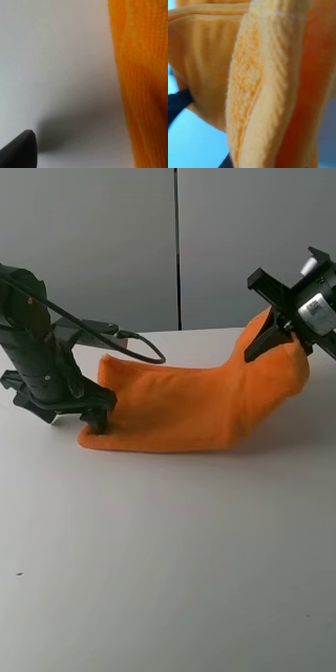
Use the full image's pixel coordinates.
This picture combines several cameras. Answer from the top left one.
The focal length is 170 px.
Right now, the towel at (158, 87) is 5 centimetres from the gripper tips.
